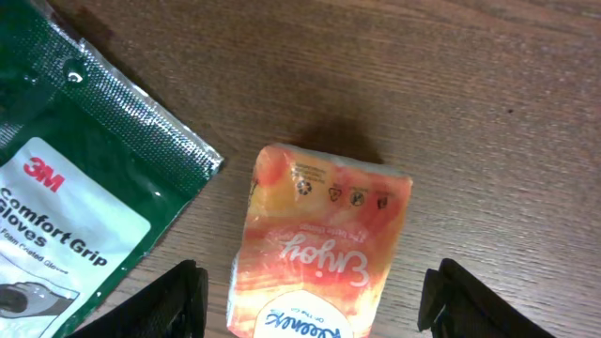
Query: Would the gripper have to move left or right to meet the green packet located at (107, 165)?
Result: left
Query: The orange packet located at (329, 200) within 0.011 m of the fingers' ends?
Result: Nope.
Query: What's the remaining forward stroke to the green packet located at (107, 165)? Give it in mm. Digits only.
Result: 44
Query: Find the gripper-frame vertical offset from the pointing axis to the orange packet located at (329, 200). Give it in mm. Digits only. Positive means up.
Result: 21
